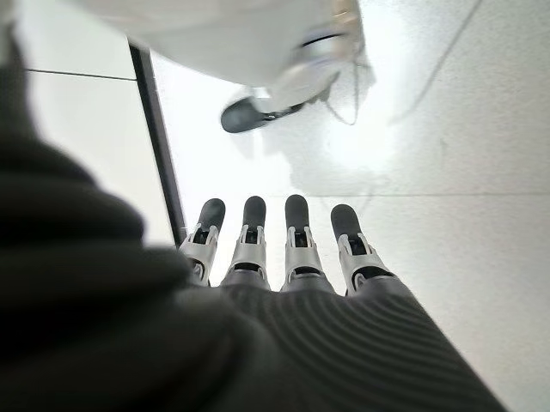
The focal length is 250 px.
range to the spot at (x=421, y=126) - 49 centimeters.
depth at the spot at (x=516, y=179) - 46 centimeters.
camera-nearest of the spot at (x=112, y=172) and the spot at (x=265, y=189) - The spot at (x=112, y=172).
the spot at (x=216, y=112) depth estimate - 59 centimeters.
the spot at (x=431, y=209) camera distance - 53 centimeters.
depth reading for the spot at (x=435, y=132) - 48 centimeters.
